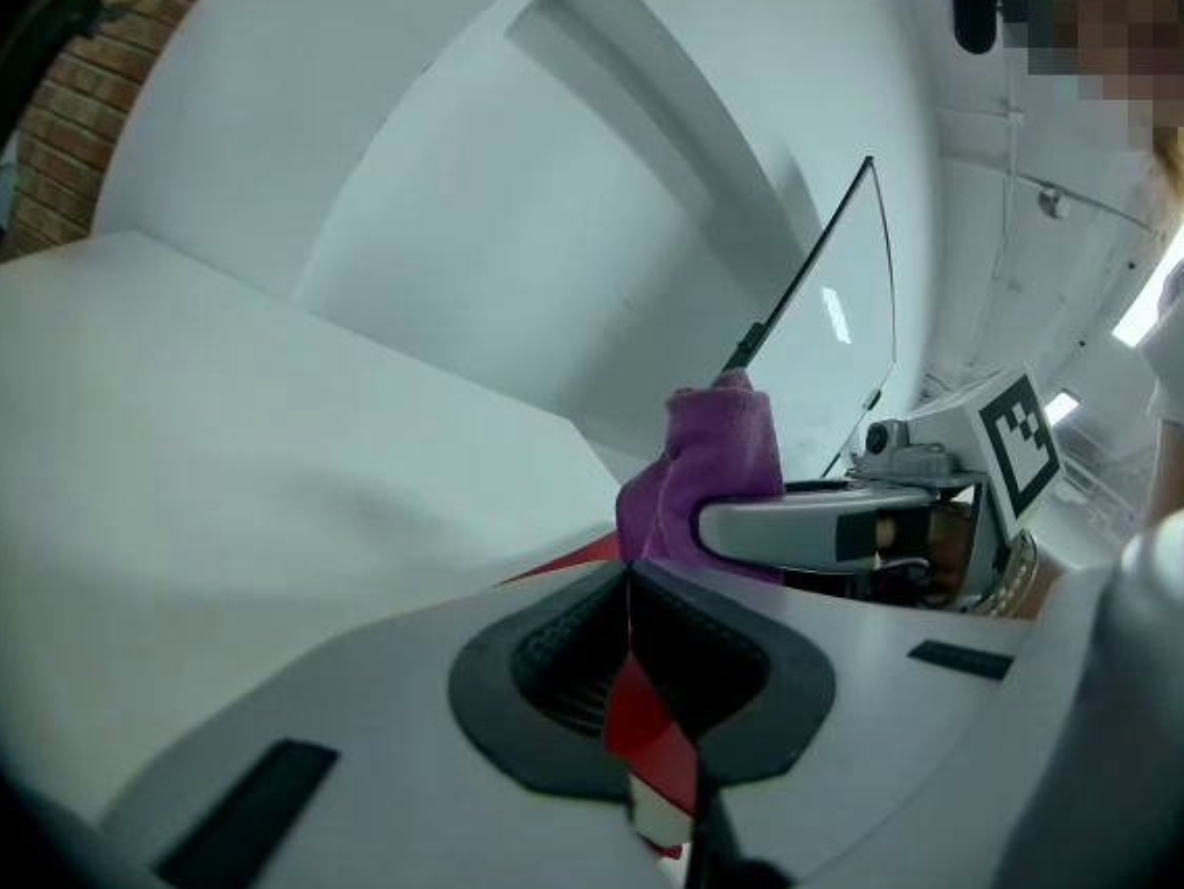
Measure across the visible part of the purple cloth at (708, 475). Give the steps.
True span ≈ 7.2 cm
Opposite edges: (642, 474), (782, 477)
Span in the image = √((782 - 642)² + (477 - 474)²) = 140 px
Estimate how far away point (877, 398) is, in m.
1.356
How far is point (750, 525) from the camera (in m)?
0.120
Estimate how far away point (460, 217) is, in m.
0.498
